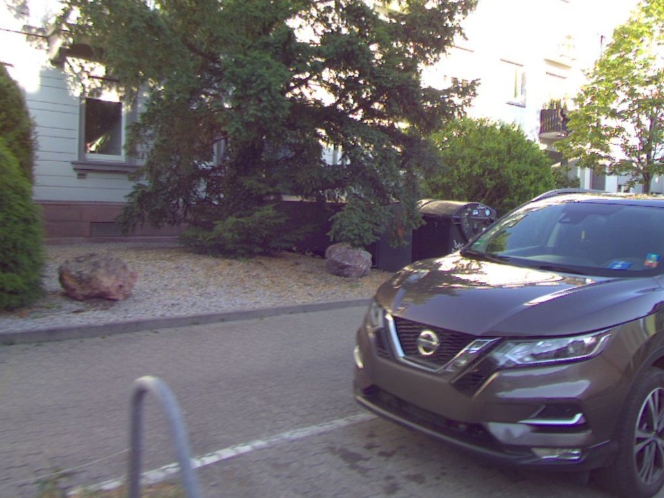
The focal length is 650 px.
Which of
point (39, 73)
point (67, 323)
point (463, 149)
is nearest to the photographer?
point (67, 323)

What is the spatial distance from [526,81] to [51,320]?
21.5 m

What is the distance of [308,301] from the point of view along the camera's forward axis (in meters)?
8.44

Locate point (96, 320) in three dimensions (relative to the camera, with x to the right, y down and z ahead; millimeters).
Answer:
(-2444, 708, 6738)

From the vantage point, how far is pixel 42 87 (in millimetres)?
13000

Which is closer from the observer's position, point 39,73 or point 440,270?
point 440,270

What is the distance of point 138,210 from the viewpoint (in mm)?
12874

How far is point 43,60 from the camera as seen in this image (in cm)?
1296

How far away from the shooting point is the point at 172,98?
995 centimetres

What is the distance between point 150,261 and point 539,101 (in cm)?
1884

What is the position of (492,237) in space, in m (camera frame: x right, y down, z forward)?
(1.23, -0.09, 5.01)

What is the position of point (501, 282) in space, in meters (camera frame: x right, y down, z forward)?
(0.94, 0.18, 3.64)

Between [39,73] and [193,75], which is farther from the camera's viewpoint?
[39,73]

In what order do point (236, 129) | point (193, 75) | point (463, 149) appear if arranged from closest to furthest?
point (236, 129) → point (193, 75) → point (463, 149)

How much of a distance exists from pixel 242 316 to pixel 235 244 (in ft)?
10.1

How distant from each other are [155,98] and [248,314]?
453 cm

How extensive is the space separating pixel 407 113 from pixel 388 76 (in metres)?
2.99

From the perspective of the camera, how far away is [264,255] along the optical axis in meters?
11.2

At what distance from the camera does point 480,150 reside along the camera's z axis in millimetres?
16855

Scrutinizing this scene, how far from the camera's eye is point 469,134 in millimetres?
16500

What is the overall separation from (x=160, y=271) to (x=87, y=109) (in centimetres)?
877

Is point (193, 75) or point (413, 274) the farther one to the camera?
point (193, 75)

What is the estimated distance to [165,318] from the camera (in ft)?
23.3
